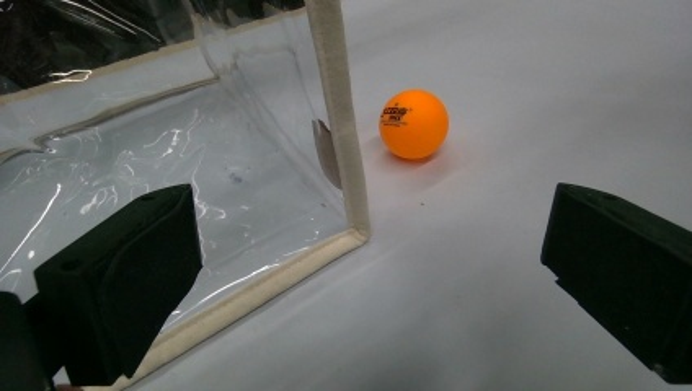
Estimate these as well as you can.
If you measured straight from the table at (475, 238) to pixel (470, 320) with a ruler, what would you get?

about 4.3 centimetres

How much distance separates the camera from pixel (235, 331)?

about 14.5 centimetres

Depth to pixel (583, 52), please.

about 30.5 centimetres

